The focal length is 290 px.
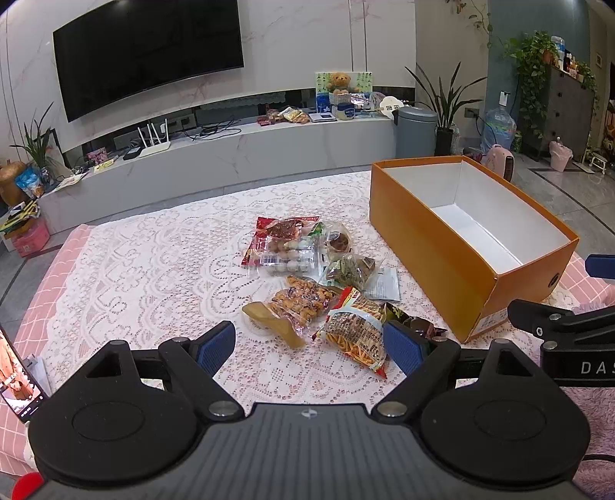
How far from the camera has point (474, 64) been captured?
5.316ft

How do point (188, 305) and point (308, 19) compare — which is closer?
point (188, 305)

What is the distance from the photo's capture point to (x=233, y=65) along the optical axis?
1344 millimetres

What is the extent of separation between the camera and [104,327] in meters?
0.362

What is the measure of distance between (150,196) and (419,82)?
1947 millimetres

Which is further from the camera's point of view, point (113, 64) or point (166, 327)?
point (113, 64)

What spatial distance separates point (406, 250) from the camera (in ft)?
1.340

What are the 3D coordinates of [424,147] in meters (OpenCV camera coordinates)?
(0.690, -0.656, 1.521)

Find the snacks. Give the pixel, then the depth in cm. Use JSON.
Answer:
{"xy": [319, 284], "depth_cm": 39.3}

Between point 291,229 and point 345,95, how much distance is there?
1519 millimetres

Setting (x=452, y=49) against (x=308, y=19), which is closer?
(x=308, y=19)

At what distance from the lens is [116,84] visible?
119.1 cm

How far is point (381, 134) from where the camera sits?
1636mm

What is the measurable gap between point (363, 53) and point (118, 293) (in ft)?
6.269

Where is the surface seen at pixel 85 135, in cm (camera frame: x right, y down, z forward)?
(-153.4, -84.6, 139.0)

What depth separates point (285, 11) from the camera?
4.087 ft

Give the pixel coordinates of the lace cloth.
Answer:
(153,269)

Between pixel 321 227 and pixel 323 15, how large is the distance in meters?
1.670

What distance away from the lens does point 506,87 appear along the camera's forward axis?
175.4 centimetres
